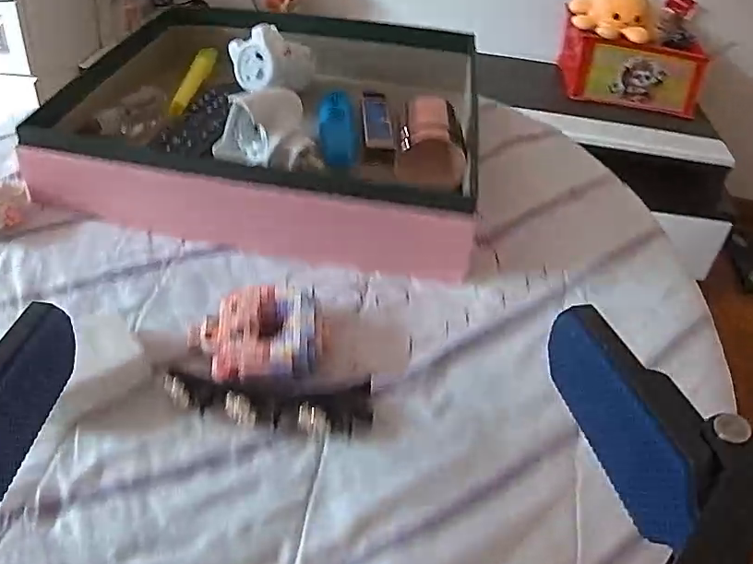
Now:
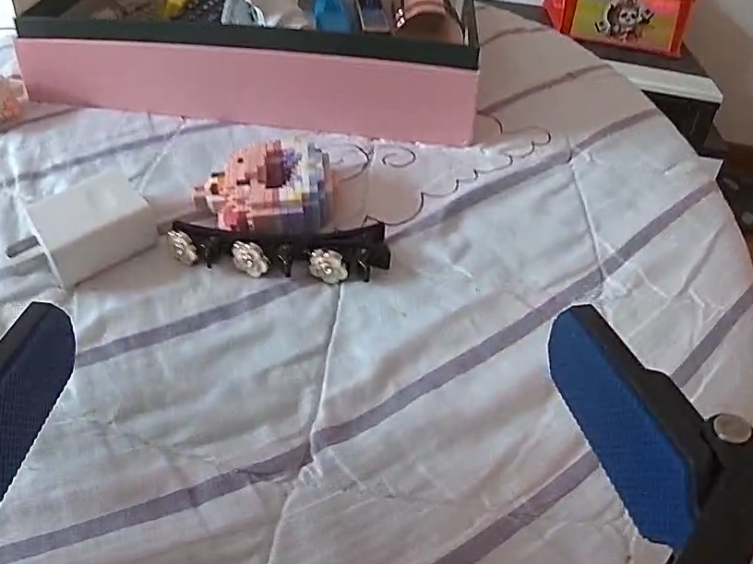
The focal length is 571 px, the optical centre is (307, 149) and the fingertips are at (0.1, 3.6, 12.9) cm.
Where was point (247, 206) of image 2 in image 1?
[239, 362]
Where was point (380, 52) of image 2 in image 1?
[378, 195]
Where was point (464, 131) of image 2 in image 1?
[460, 268]
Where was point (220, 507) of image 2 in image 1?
out of view
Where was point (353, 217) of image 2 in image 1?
[342, 366]
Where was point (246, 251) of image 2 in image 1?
[237, 402]
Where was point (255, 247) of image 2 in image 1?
[245, 399]
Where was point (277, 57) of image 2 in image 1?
[275, 195]
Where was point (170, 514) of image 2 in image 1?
out of view
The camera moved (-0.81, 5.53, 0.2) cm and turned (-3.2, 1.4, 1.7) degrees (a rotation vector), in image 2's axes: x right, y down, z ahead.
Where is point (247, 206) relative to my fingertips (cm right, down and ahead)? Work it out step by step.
In image 1: (239, 362)
Lens distortion: too large to triangulate
Estimated depth ≈ 23.7 cm
Right of the camera = (x - centre x) × depth / focal length = (247 - 307) × 23.7 / 571 = -2.5 cm
Down from the camera = (y - centre y) × depth / focal length = (206 - 149) × 23.7 / 571 = 2.4 cm
From the fingertips = (right, down, depth) - fingertips = (-2.5, 2.4, 23.7) - (0.1, 3.6, 12.9) = (-2.6, -1.2, 10.8) cm
If I closed now, would that point be between the fingertips? no
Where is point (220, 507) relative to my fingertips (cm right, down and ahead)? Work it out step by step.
In image 1: out of view, so can't triangulate
Estimated depth ≈ 14.3 cm
Right of the camera ≈ -2.6 cm
Down from the camera ≈ 10.6 cm
From the fingertips = (right, down, depth) - fingertips = (-2.6, 10.6, 14.3) - (0.1, 3.6, 12.9) = (-2.7, 7.0, 1.4) cm
If I closed now, would that point be between the fingertips? no
